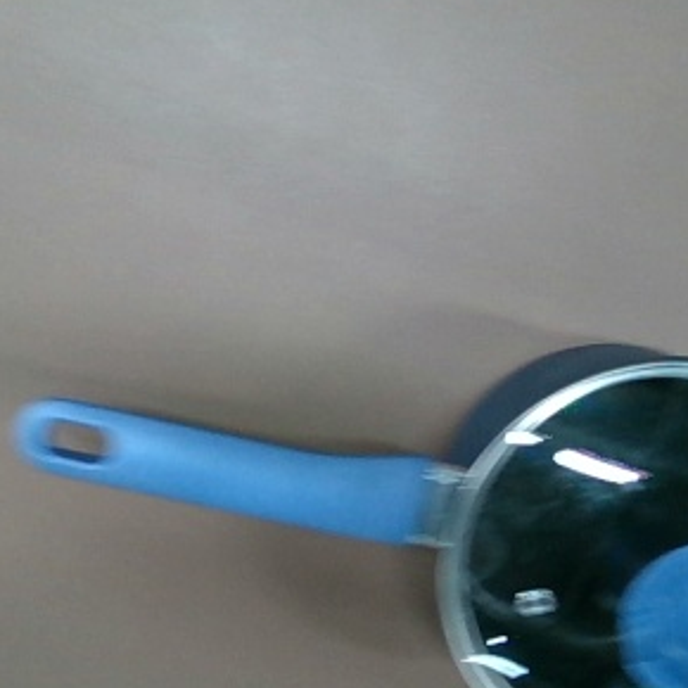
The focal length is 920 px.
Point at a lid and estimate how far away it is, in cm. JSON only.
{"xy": [670, 608], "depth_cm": 31.9}
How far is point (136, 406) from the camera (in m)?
0.446
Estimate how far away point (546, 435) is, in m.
0.358
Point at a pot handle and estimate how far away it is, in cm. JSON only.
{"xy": [364, 497], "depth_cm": 36.5}
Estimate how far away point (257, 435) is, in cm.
44.7
